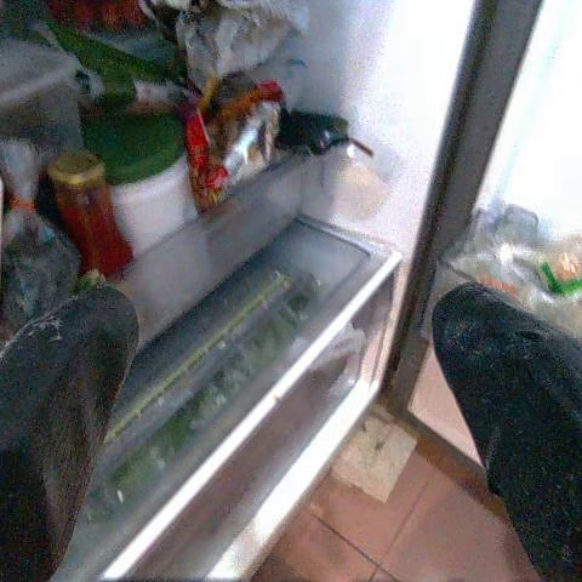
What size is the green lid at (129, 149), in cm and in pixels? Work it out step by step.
Real size ≈ 7.4 cm
Edge pixels: (89, 149), (183, 149)
Size in pixels = 183 - 89 = 94 px
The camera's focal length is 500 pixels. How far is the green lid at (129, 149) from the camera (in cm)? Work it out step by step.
Depth = focal length · real size / size in pixels = 500 · 7.4 / 94 = 39.4 cm
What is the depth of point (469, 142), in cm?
42.9
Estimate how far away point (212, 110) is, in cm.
44.1
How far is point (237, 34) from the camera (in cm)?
41.2
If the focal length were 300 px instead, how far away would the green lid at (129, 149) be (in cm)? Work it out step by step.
Depth = focal length · real size / size in pixels = 300 · 7.4 / 94 = 23.6 cm
